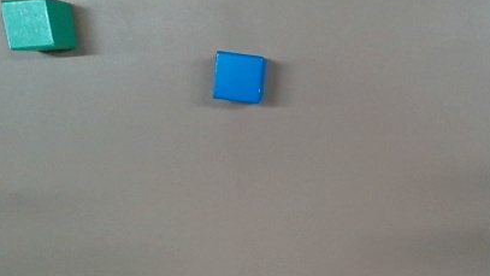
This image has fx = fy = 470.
Q: If I exchange the positions of the green block located at (36, 23) and the blue block located at (240, 72), which way does the green block located at (36, 23) travel in this photo, right or left?
A: right
Q: Would denying that the green block located at (36, 23) is to the left of the blue block located at (240, 72) be a mistake?
A: yes
Q: Suppose the photo is turned upside down. Does the blue block located at (240, 72) end up nearer the bottom than the green block located at (36, 23)?
A: no
Q: If a level laser beam moves downward across the image from its top, which of the blue block located at (240, 72) or the green block located at (36, 23) does it cross first?
A: the green block
